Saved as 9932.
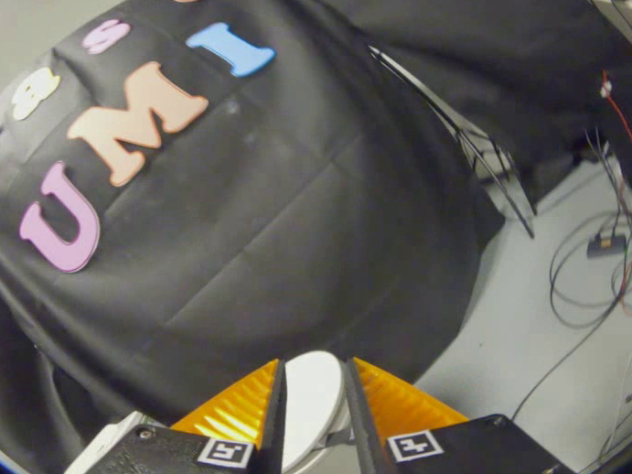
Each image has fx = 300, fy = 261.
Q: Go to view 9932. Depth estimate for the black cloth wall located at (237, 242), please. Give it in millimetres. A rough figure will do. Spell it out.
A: six hundred sixty-five millimetres
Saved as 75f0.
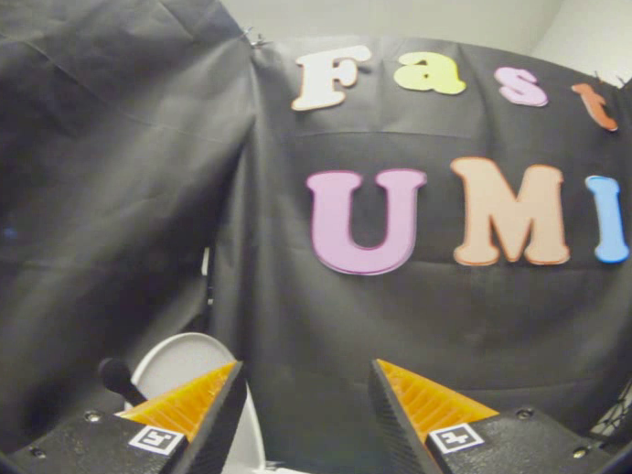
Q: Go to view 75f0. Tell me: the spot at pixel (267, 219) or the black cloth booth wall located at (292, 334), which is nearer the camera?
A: the black cloth booth wall located at (292, 334)
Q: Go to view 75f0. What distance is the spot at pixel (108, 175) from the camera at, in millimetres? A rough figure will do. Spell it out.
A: four hundred eighty-eight millimetres
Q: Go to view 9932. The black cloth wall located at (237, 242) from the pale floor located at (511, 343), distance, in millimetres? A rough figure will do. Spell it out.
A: seven hundred forty-three millimetres
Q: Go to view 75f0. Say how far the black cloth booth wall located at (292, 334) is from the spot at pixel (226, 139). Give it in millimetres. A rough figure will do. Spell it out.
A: six hundred sixty-three millimetres
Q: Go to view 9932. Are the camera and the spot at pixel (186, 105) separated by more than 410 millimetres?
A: yes
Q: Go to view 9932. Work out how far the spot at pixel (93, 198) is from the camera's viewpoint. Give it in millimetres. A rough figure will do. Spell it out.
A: six hundred thirty-four millimetres
